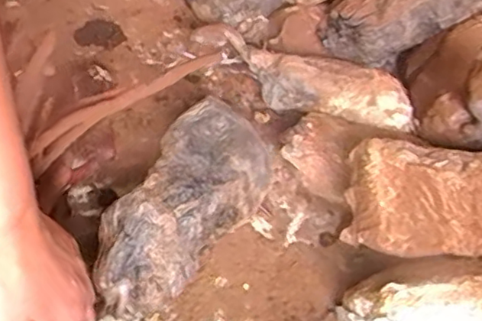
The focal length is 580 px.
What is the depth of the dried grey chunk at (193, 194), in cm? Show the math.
Edge pixels: (250, 122), (102, 313)
True size ≈ 20.9 cm
Apparent size = √((250 - 102)² + (313 - 122)²) = 242 px
Depth = focal length · true size / apparent size = 580 · 20.9 / 242 = 50.1 cm
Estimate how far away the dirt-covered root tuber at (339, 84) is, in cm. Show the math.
Edge pixels: (252, 71), (409, 100)
True size ≈ 17.3 cm
Apparent size = √((409 - 252)² + (100 - 71)²) = 160 px
Depth = focal length · true size / apparent size = 580 · 17.3 / 160 = 62.7 cm
